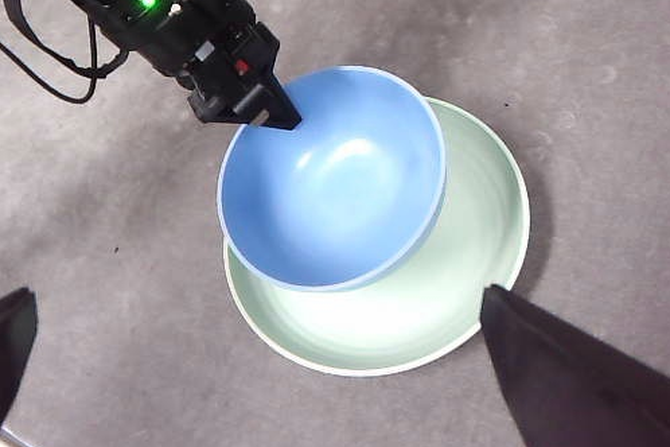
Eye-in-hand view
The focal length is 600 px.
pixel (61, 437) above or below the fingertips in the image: below
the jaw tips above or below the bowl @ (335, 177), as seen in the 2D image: below
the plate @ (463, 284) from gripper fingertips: 27 centimetres
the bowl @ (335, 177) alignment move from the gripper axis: right 5 centimetres and down 8 centimetres
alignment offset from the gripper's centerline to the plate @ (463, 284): right 12 centimetres and down 13 centimetres
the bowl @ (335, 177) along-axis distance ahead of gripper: 26 centimetres
